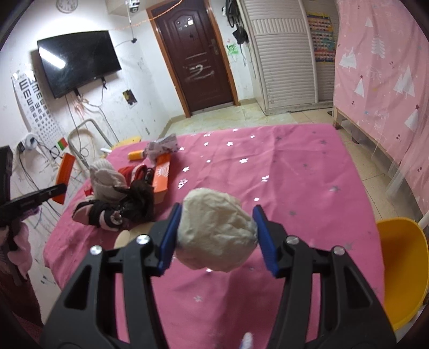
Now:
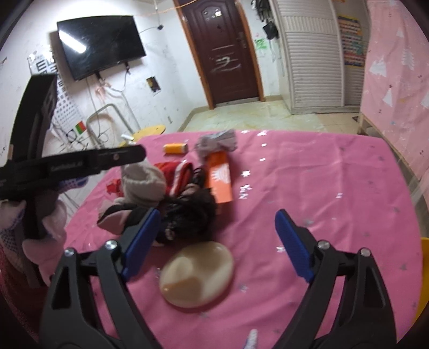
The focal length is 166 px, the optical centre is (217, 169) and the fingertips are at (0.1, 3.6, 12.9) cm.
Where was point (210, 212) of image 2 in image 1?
[147, 198]
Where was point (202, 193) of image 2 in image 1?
[139, 183]
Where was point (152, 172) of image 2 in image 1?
[117, 177]
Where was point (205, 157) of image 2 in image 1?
[155, 159]
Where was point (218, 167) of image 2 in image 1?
[162, 165]
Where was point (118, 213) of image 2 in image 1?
[83, 208]
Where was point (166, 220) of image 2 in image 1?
[119, 207]
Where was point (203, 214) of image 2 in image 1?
[140, 199]
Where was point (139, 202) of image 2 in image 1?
[106, 200]
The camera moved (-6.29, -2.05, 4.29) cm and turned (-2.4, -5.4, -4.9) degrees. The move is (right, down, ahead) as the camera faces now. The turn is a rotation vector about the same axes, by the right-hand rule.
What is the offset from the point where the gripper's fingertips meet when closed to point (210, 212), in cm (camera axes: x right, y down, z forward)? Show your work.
In image 1: (147, 198)
Lens distortion: too large to triangulate
Estimated depth ≈ 15.4 cm
Right of the camera = (x - centre x) · depth / focal length = (210 - 217) · 15.4 / 166 = -0.6 cm
Down from the camera = (y - centre y) · depth / focal length = (212 - 169) · 15.4 / 166 = 4.0 cm
From the fingertips = (right, down, depth) - fingertips = (-0.6, 4.0, 15.4) - (0.1, 3.6, 12.9) = (-0.7, 0.4, 2.5) cm
Would closing now pinch that exact spot? no
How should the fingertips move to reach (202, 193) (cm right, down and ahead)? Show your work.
In image 1: (139, 183)
Lens distortion: too large to triangulate
Estimated depth ≈ 15.2 cm
Right of the camera = (x - centre x) · depth / focal length = (202 - 217) · 15.2 / 166 = -1.4 cm
Down from the camera = (y - centre y) · depth / focal length = (193 - 169) · 15.2 / 166 = 2.2 cm
From the fingertips = (right, down, depth) - fingertips = (-1.4, 2.2, 15.2) - (0.1, 3.6, 12.9) = (-1.5, -1.4, 2.3) cm
Would closing now pinch that exact spot? no
